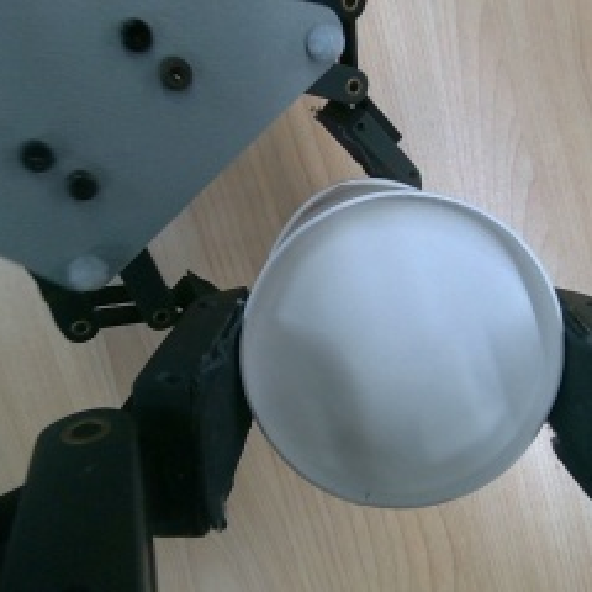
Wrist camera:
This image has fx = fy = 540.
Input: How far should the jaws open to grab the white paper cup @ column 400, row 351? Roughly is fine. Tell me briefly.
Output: Best guess: 2 inches.
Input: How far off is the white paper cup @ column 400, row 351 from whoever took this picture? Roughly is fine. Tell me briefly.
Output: I'd say 3 inches.
